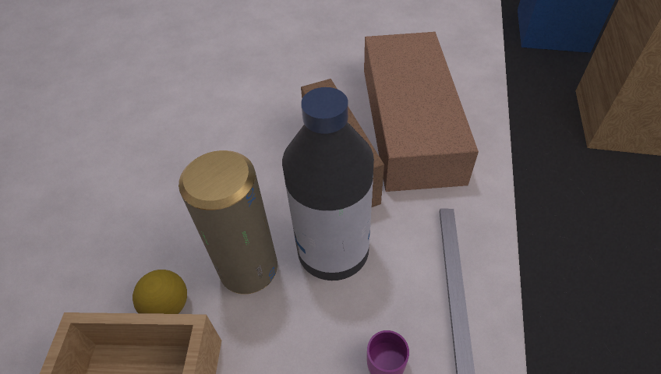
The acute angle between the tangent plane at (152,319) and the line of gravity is 88°.
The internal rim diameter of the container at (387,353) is 2.8 centimetres.
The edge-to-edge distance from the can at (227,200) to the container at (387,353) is 10.3 centimetres.
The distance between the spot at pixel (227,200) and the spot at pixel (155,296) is 12.0 centimetres.
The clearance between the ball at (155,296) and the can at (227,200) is 2.7 centimetres.
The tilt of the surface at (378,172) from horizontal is 90°.
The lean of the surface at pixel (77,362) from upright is 0°.
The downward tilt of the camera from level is 51°.
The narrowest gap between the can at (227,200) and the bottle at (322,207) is 1.9 centimetres.
